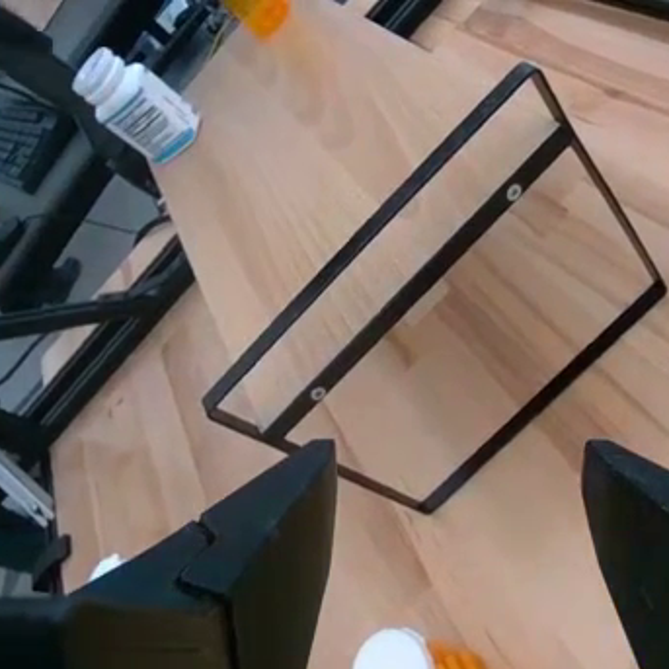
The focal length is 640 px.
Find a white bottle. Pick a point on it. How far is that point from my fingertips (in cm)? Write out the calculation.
Where the fingertips would meet: at (468, 463), depth ≈ 10.9 cm
White bottle: at (145, 110), depth ≈ 48.3 cm
Ahead = object depth − fingertip depth = 48.3 − 10.9 = 37.4 cm
Right of the fingertips ≈ -21.0 cm
Down from the fingertips ≈ -20.6 cm
Total distance = √(ahead² + right² + down²) = √(37.4² + (-21.0)² + (-20.6)²) = 47.6 cm
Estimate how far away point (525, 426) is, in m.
0.393
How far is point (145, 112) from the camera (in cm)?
48.4
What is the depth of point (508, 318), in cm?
43.6
